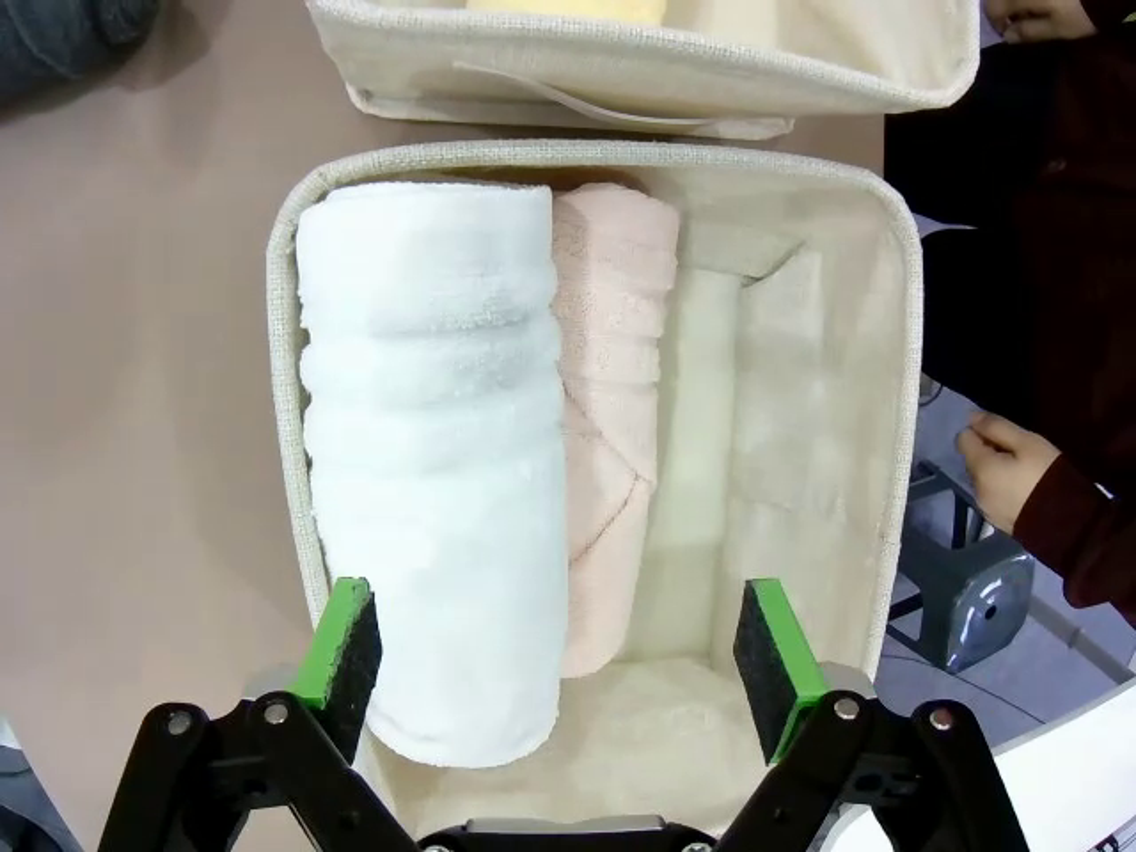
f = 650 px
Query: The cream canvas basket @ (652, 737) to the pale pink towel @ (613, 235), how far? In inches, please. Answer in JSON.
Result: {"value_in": 9.5}
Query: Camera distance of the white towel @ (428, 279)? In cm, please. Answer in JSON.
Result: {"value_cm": 15.7}
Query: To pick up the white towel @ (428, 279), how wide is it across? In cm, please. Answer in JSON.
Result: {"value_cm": 7.8}
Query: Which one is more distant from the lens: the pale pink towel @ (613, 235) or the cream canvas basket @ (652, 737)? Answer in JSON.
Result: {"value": "cream canvas basket"}
